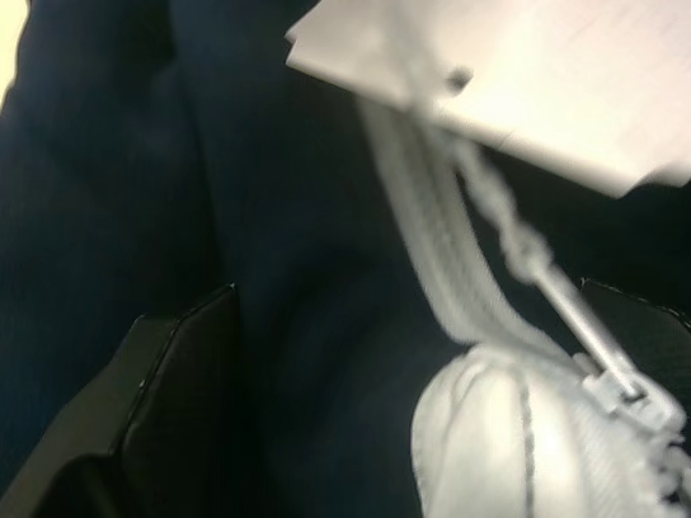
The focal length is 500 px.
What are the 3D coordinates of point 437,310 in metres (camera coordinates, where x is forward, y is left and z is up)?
(0.099, -0.018, -0.010)

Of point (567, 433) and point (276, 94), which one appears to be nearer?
point (567, 433)

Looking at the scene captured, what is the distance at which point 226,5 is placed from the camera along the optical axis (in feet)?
0.354

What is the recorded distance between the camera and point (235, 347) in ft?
0.318

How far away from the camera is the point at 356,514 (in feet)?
0.298

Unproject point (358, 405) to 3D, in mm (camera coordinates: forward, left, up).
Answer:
(96, -3, -28)

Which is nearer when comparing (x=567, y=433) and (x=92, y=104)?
(x=567, y=433)

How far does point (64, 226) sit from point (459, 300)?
0.247 feet

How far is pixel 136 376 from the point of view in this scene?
0.067 meters

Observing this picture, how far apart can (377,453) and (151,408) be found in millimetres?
44

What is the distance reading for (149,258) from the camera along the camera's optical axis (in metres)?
0.098

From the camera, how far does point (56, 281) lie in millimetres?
87

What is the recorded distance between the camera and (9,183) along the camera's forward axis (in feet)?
0.301

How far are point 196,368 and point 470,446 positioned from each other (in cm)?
4.4

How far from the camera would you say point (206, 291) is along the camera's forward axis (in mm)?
104

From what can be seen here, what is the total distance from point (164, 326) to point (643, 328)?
0.076 meters

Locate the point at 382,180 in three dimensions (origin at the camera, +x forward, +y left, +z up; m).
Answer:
(0.103, -0.008, 0.016)

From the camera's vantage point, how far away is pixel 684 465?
2.79 inches

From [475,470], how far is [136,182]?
0.081m
